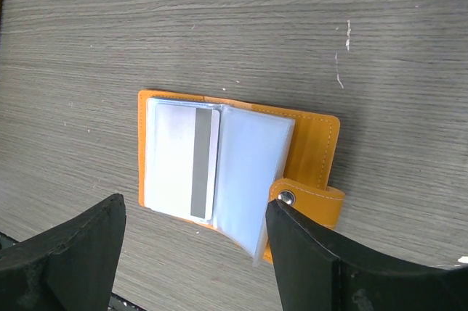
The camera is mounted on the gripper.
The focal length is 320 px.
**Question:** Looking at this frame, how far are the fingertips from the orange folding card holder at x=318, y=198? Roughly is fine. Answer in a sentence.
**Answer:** The distance separating the orange folding card holder at x=318, y=198 from the fingertips is 7 cm.

